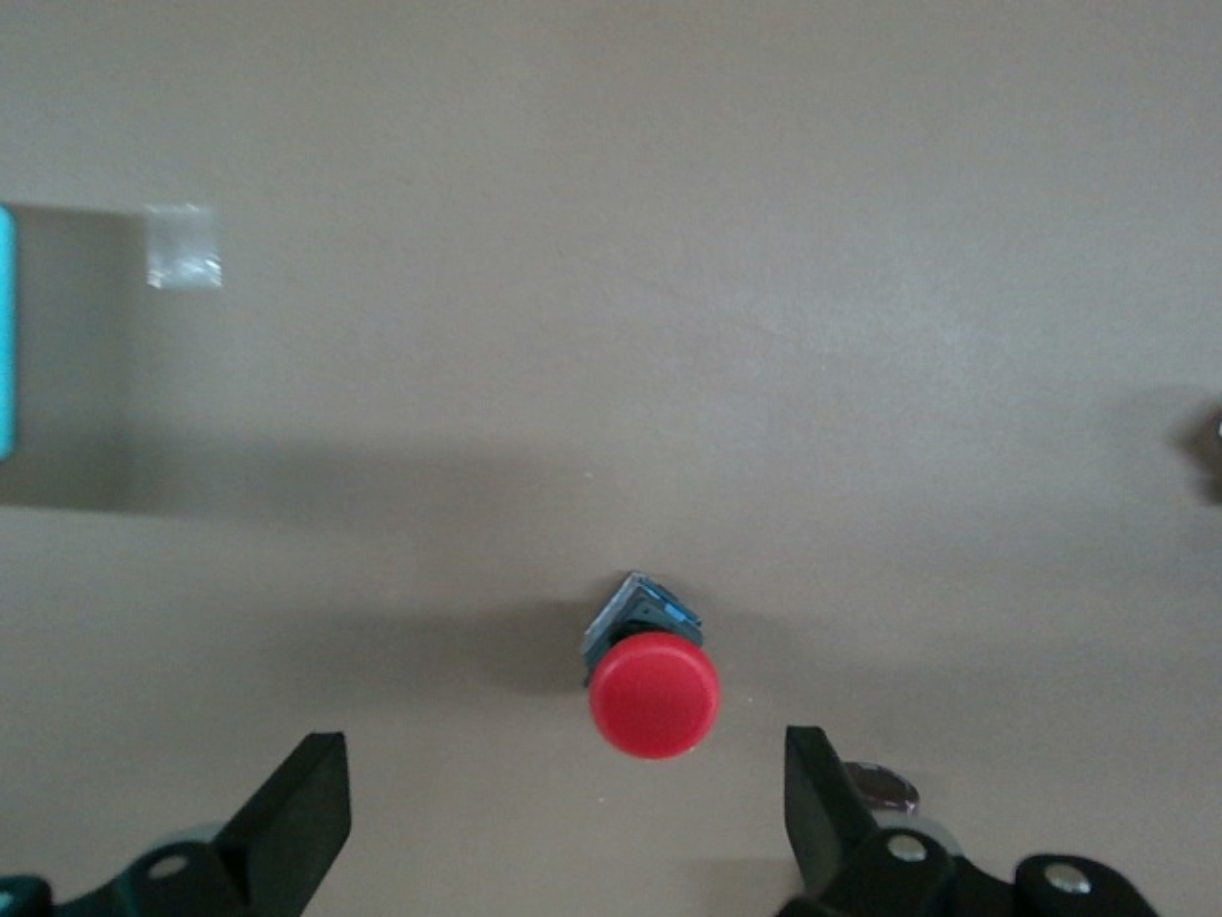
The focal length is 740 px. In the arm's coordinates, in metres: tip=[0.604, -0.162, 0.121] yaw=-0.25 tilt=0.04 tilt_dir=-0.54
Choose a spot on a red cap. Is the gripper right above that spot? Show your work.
Red cap: at (653, 694)
Where the gripper would land: (578, 594)
Offset right in the picture ≈ 0.023 m
Offset up in the picture ≈ -0.010 m
Picture right, in the arm's axes = (cos(yaw), sin(yaw)) = (cos(-0.25), sin(-0.25)) = (0.969, -0.247)
Picture up, in the arm's axes = (-sin(yaw), cos(yaw)) = (0.247, 0.969)
Move = offset right × picture right + offset up × picture up = 0.023 × (0.969, -0.247) + (-0.010) × (0.247, 0.969) = (0.020, -0.015) m
New position = tip + move = (0.604, -0.162) + (0.020, -0.015) = (0.624, -0.177) m
Length of the move = √(0.020² + (-0.015)²) = 0.025 m
Lined up (within 0.02 m)? 0.025 ≥ 0.02, so no
